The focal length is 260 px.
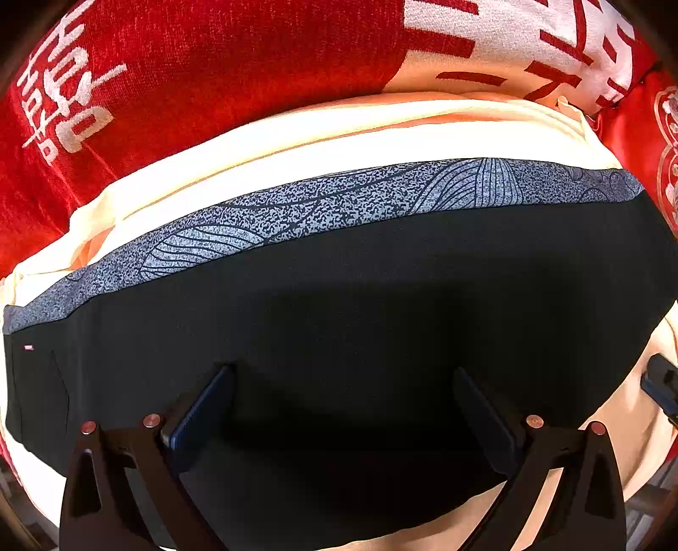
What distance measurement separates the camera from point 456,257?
0.411 feet

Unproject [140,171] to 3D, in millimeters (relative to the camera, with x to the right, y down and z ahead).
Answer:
(-168, -97, 155)

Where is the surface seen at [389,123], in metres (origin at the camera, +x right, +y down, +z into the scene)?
(0.033, -0.113, 0.154)

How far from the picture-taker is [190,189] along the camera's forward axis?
5.85 inches

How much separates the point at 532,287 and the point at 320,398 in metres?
0.125

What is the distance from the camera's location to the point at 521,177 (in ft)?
0.452

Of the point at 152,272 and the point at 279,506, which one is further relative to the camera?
the point at 152,272

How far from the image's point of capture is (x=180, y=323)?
12.7cm

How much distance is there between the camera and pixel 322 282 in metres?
0.127

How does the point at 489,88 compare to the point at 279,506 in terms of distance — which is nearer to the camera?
the point at 279,506

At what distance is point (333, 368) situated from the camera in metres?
0.115

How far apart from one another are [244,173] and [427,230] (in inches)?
4.52

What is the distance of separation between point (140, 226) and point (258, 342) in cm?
13.5

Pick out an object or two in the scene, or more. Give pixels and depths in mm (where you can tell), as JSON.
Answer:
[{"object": "red blanket", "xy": [191, 76]}, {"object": "grey patterned waistband", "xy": [297, 212], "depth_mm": 140}]

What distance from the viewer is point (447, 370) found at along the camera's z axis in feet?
0.367

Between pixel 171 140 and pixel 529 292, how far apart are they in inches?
10.28

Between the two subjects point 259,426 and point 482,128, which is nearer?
point 259,426

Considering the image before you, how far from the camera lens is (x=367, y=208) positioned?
0.138 metres
